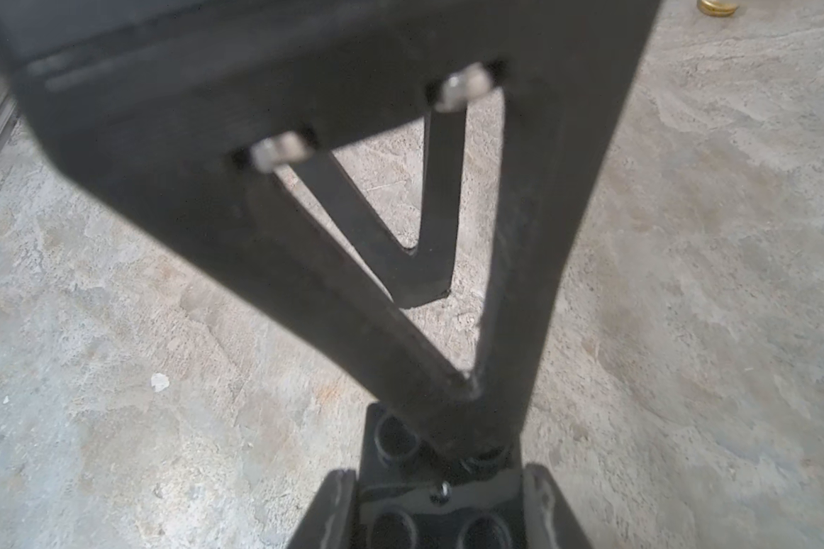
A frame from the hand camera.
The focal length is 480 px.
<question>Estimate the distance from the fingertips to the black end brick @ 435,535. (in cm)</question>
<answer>1.4 centimetres</answer>
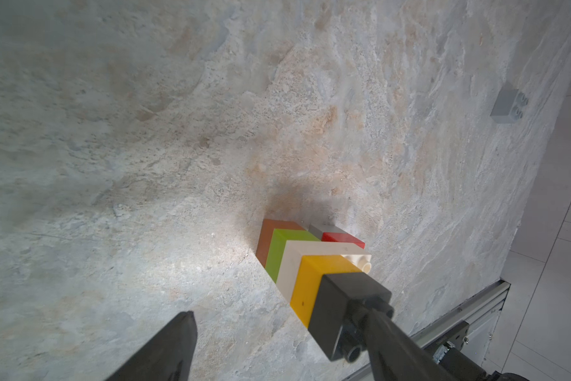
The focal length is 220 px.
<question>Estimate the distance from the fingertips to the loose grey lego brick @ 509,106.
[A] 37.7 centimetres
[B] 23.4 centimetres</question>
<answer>[A] 37.7 centimetres</answer>
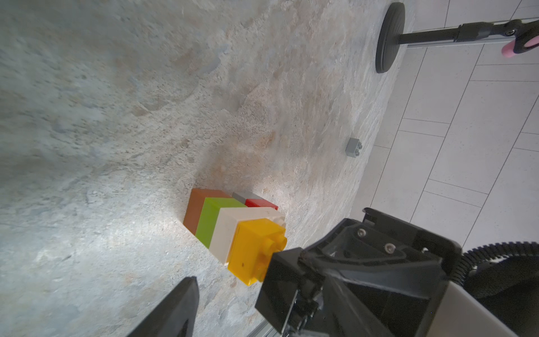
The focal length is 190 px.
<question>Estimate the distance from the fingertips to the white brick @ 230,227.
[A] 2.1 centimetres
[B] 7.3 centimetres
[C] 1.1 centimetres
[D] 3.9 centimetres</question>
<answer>[D] 3.9 centimetres</answer>
